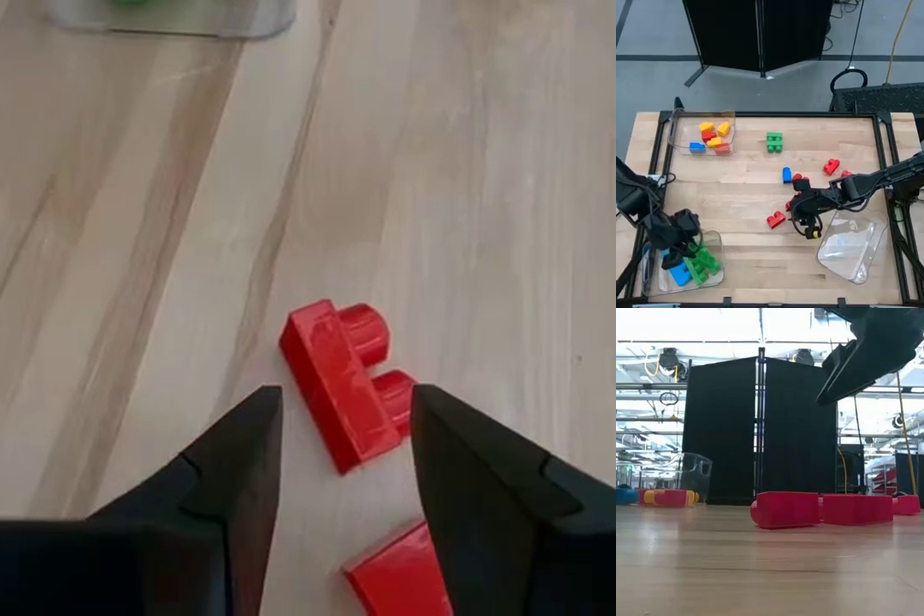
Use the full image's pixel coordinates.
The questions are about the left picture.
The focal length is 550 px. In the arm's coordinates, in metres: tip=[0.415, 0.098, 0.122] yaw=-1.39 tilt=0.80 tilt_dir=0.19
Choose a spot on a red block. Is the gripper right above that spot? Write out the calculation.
Red block: at (346, 385)
Spot straight below the gripper: (324, 489)
Error right in the picture ~ 0.008 m
Error up in the picture ~ 0.034 m
Picture right, in the arm's axes = (cos(yaw), sin(yaw)) = (cos(-1.39), sin(-1.39)) = (0.180, -0.984)
Picture up, in the arm's axes = (-sin(yaw), cos(yaw)) = (0.984, 0.180)
Move = error right * picture right + error up * picture up = 0.008 * (0.180, -0.984) + 0.034 * (0.984, 0.180) = (0.035, -0.002) m
Target = tip + move = (0.415, 0.098) + (0.035, -0.002) = (0.450, 0.096) m
Distance to move = sqrt(0.035**2 + (-0.002)**2) = 0.035 m
Lined up (within 0.02 m)? 0.035 >= 0.02, so no
